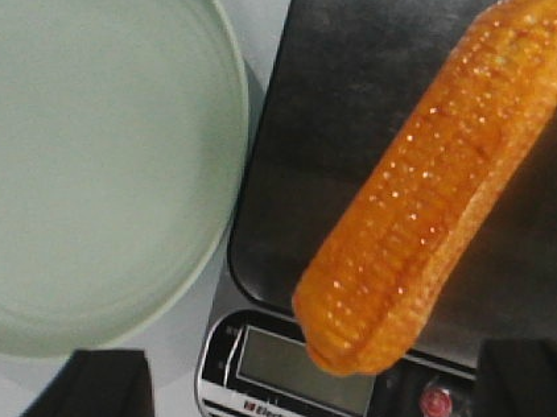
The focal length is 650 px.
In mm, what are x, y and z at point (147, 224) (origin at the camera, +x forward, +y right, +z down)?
(295, -59, 7)

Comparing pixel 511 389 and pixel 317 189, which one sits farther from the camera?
pixel 317 189

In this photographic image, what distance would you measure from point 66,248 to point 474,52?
0.668ft

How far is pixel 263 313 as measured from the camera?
0.258m

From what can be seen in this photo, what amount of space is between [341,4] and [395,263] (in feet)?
0.349

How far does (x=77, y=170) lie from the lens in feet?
1.014

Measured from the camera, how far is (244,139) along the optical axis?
25.7 centimetres

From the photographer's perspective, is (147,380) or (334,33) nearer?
(147,380)

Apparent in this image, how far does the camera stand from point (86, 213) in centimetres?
30.5

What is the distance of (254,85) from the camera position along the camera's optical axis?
291mm

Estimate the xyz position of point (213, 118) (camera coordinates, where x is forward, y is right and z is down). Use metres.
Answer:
(0.284, -0.028, -0.039)

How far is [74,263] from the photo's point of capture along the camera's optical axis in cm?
30.3

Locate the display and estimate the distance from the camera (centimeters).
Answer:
(302,370), 25.2 centimeters

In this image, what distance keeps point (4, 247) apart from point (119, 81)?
0.319 ft

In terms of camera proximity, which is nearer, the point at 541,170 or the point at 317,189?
the point at 541,170

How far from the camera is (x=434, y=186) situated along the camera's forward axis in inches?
7.51

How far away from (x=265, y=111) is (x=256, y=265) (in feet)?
0.194

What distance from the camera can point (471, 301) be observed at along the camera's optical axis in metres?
0.223
